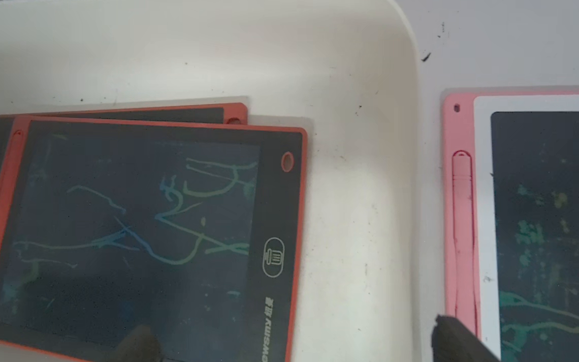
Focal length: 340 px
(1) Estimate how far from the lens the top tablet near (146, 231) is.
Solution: The z-distance from the camera to the top tablet near (146, 231) is 213mm.
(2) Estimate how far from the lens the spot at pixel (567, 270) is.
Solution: The z-distance from the camera to the spot at pixel (567, 270) is 193mm.
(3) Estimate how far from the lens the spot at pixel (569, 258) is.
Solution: The z-distance from the camera to the spot at pixel (569, 258) is 193mm.
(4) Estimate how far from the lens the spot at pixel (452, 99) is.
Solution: The z-distance from the camera to the spot at pixel (452, 99) is 213mm.
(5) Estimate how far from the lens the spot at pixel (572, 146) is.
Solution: The z-distance from the camera to the spot at pixel (572, 146) is 201mm.
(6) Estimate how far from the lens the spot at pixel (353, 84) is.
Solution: The z-distance from the camera to the spot at pixel (353, 84) is 211mm.
